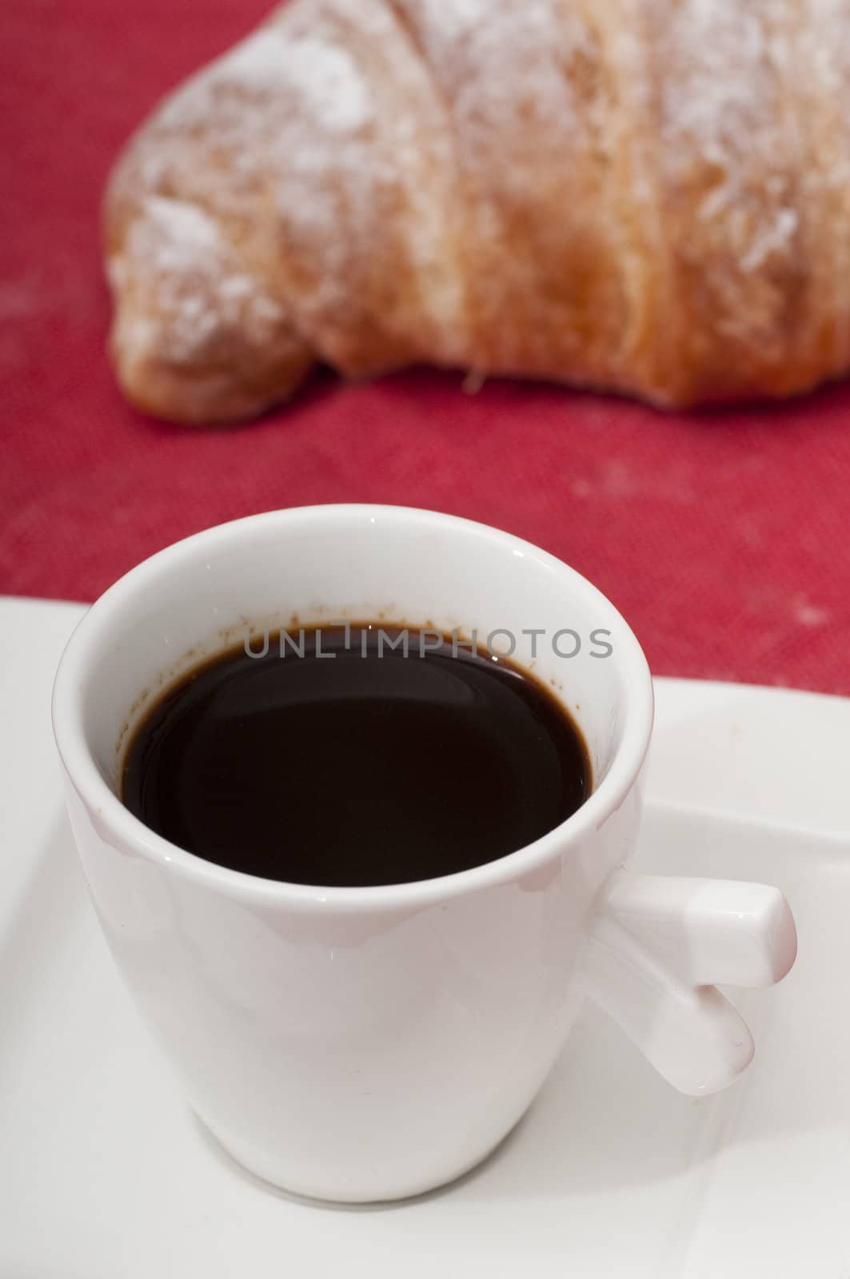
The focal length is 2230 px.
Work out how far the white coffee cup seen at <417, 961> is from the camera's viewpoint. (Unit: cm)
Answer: 23.4 centimeters
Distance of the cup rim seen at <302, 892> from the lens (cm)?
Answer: 22.8 centimeters
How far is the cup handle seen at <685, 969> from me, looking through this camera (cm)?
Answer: 24.0 centimeters
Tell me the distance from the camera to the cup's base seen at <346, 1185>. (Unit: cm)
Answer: 25.8 centimeters
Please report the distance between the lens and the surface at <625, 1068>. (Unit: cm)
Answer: 27.6 centimeters
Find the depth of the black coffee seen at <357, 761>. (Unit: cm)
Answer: 27.1 centimeters
